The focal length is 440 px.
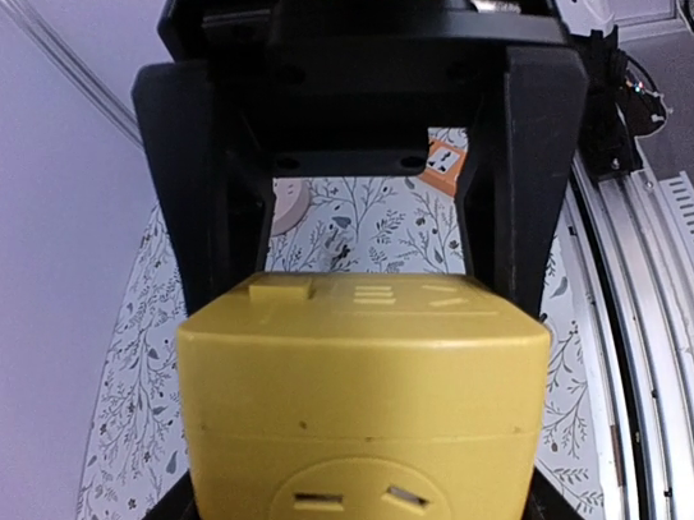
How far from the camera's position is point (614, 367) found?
1.141 feet

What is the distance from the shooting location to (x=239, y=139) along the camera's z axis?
0.350 ft

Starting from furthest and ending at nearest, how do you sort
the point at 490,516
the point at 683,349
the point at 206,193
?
the point at 683,349
the point at 206,193
the point at 490,516

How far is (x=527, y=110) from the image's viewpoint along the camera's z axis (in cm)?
7.9

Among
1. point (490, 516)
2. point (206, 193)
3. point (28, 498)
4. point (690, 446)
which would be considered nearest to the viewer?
point (490, 516)

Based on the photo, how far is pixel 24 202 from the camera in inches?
22.07

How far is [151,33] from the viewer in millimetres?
625

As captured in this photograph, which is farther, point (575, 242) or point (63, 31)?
point (63, 31)

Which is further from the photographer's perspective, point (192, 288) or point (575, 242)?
point (575, 242)

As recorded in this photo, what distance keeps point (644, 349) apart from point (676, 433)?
85 mm

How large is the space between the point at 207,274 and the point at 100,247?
0.732 meters

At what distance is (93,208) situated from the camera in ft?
2.276

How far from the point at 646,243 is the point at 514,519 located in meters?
0.424

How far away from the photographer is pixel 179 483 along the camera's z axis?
0.076 metres

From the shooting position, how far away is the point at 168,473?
0.491 meters

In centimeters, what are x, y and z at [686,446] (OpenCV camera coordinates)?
(28.8, 16.3, 27.1)

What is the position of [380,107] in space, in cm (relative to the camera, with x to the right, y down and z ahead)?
(0.9, -4.2, 11.5)

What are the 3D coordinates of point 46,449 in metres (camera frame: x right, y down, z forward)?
(-0.453, 0.288, 0.510)

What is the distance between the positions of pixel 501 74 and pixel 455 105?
0.028 metres

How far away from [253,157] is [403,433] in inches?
3.49

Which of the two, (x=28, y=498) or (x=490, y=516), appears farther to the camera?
(x=28, y=498)

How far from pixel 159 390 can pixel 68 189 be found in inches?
14.97

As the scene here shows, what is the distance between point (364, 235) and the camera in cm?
55.0
